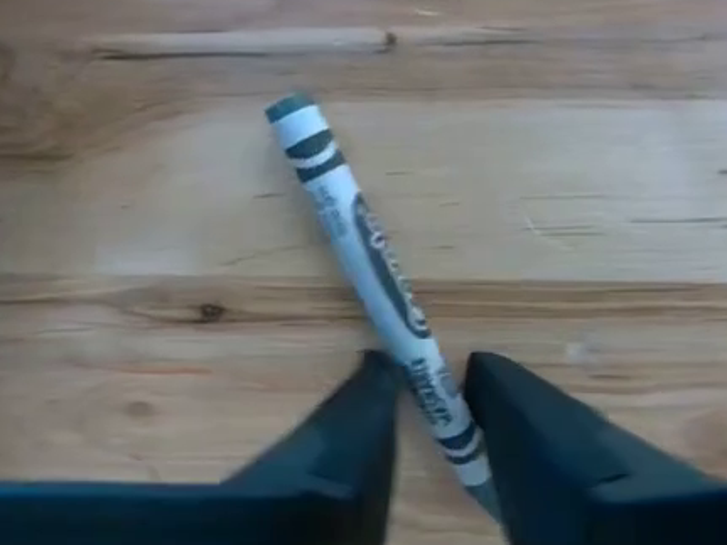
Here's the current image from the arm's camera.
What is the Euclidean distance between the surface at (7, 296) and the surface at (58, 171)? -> Just about 3.0 cm.
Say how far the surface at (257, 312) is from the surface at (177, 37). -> Estimated: 5.0 cm.
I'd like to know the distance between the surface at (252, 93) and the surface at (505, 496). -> Approximately 7.9 cm.
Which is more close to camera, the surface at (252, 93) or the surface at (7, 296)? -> The surface at (252, 93) is closer.
